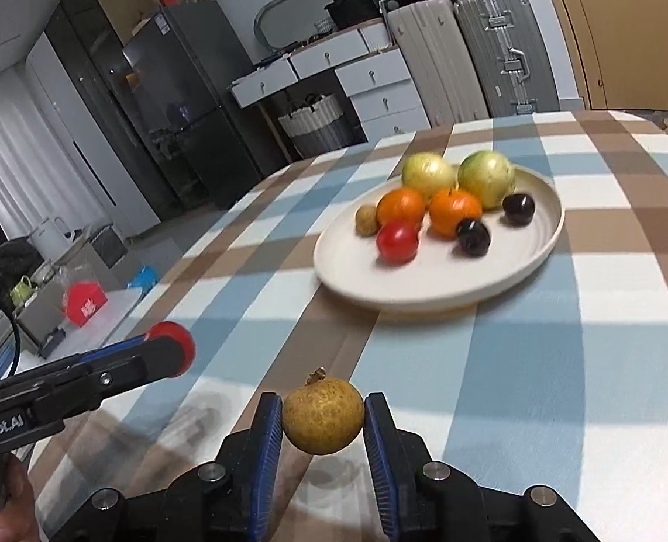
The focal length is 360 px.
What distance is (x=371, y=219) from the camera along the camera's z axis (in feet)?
1.026

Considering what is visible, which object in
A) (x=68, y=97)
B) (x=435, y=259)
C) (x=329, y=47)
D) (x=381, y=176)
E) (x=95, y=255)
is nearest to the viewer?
(x=435, y=259)

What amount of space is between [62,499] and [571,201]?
51.9 cm

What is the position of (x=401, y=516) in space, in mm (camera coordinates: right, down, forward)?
(15, 50, 60)

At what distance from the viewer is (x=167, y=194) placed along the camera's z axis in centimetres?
284.7

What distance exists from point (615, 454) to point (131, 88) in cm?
303.2

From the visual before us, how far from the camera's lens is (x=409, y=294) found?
24.0cm

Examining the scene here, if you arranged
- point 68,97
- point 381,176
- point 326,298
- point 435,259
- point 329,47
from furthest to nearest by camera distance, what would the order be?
point 68,97
point 329,47
point 381,176
point 326,298
point 435,259

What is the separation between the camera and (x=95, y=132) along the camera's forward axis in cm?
256.1

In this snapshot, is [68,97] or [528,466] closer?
[528,466]

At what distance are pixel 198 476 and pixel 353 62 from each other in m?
1.894

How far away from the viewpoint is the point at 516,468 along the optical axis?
0.399 ft

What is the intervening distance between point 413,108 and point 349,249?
1603mm

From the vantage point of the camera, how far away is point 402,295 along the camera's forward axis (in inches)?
9.56

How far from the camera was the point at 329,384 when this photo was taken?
112 mm

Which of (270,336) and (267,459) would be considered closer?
(267,459)

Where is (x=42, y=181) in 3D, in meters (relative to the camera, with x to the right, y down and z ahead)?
(-2.859, -1.012, 2.626)

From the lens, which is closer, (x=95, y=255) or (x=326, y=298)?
(x=326, y=298)

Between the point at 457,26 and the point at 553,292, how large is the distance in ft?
5.278

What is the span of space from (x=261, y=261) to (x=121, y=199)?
3.423 m

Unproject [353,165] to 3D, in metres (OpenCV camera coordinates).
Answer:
(0.030, -0.165, 0.543)

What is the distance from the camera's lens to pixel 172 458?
20.2cm

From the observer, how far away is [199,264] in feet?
1.545
